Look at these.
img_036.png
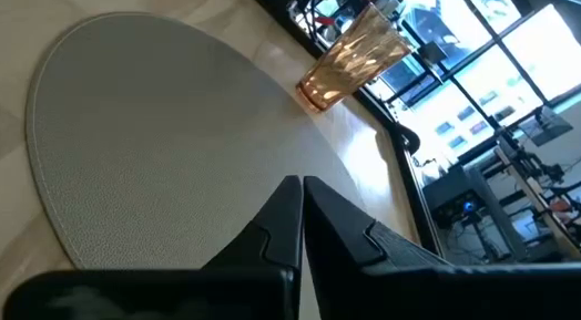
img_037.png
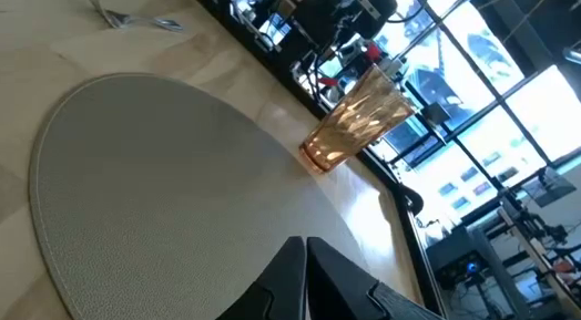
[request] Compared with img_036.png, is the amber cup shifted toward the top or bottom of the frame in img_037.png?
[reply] bottom
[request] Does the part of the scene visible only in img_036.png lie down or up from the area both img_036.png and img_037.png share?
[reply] down
